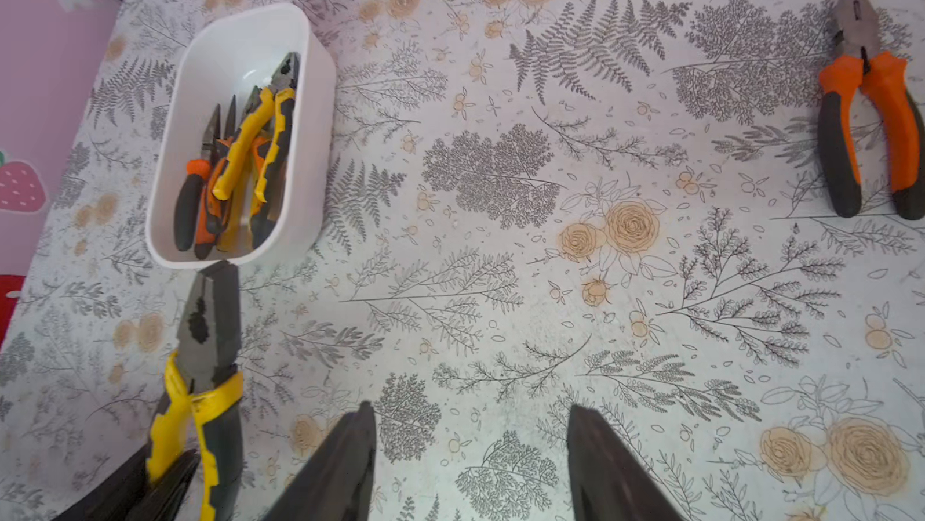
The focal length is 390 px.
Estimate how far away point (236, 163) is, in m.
0.374
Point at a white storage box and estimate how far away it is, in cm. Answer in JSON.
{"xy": [233, 58], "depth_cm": 44.7}
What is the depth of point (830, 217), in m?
0.271
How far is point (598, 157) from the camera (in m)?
0.328
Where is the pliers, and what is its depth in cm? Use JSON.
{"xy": [201, 394], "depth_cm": 18.8}
